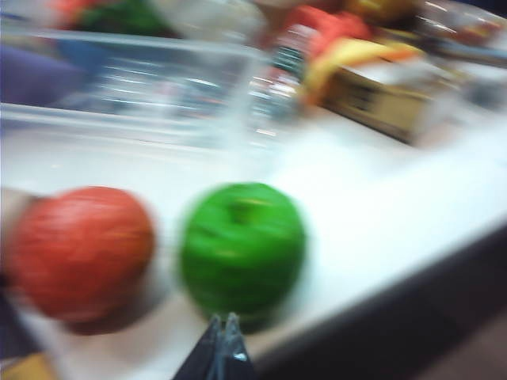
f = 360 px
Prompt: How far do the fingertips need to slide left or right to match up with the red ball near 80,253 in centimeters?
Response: left: 8.0

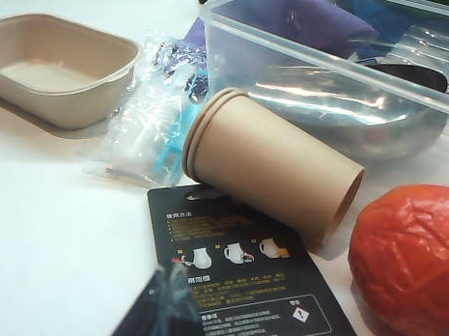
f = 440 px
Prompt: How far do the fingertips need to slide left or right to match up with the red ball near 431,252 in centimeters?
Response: right: 10.4

